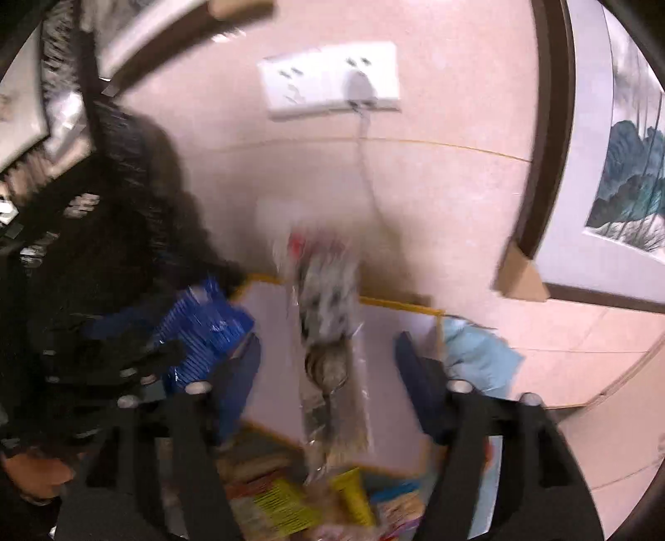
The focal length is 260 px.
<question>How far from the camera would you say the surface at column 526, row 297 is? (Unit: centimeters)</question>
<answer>29.6 centimetres</answer>
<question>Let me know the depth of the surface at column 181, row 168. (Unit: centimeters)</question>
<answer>40.6 centimetres</answer>
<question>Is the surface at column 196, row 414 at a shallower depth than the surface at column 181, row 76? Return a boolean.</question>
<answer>true</answer>
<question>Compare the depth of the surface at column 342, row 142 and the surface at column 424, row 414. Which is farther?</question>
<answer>the surface at column 342, row 142</answer>
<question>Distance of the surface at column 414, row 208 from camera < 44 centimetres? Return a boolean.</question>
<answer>true</answer>
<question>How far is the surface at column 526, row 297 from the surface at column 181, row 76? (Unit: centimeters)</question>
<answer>63.9 centimetres</answer>
